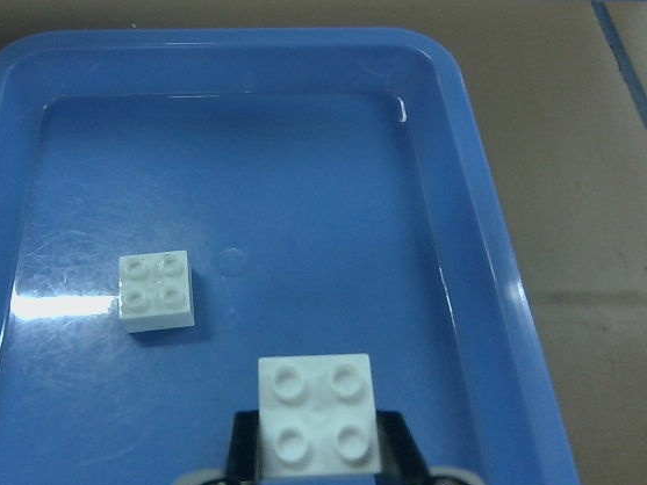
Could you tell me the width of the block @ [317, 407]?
3.2 centimetres

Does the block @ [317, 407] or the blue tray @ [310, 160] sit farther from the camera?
the blue tray

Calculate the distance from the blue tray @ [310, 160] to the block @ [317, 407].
18.4 centimetres

